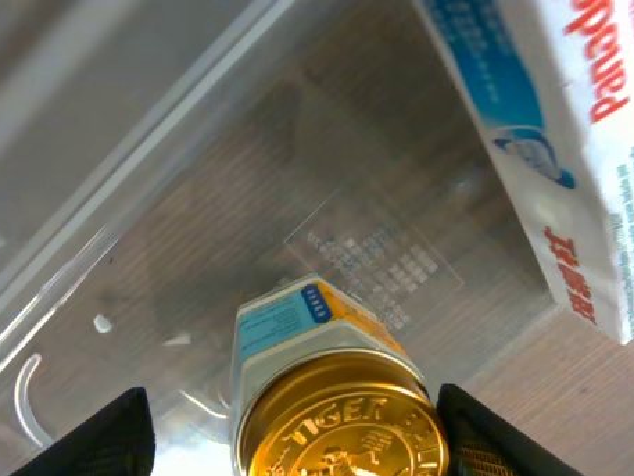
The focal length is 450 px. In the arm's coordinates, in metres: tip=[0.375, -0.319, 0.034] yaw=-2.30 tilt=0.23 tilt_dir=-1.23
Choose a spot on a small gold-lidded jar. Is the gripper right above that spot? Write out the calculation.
Small gold-lidded jar: at (337, 430)
Going straight down, the gripper lands at: (293, 410)
Offset right in the image ≈ 0.007 m
Offset up in the image ≈ 0.005 m (as if seen from straight overhead; perspective puts the point's pixel below the landing spot)
Image right, in the arm's axes = (cos(yaw), sin(yaw)) = (cos(-2.30), sin(-2.30)) = (-0.666, -0.746)
Image up, in the arm's axes = (-sin(yaw), cos(yaw)) = (0.746, -0.666)
Move = offset right × image right + offset up × image up = 0.007 × (-0.666, -0.746) + 0.005 × (0.746, -0.666) = (-0.001, -0.009) m
New position = tip + move = (0.375, -0.319) + (-0.001, -0.009) = (0.374, -0.328) m
Length of the move = √((-0.001)² + (-0.009)²) = 0.009 m
Lined up (within 0.02 m)? 0.009 < 0.02, so yes
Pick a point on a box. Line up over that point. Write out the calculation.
Box: at (601, 154)
Going straight down, the gripper lands at: (293, 410)
Offset right in the image ≈ 0.047 m
Offset up in the image ≈ 0.054 m
Image right, in the arm's axes = (cos(yaw), sin(yaw)) = (cos(-2.30), sin(-2.30)) = (-0.666, -0.746)
Image up, in the arm's axes = (-sin(yaw), cos(yaw)) = (0.746, -0.666)
Move = offset right × image right + offset up × image up = 0.047 × (-0.666, -0.746) + 0.054 × (0.746, -0.666) = (0.009, -0.071) m
New position = tip + move = (0.375, -0.319) + (0.009, -0.071) = (0.384, -0.390) m
Length of the move = √(0.009² + (-0.071)²) = 0.072 m
Already lined up (within 0.02 m)? 0.072 ≥ 0.02, so no
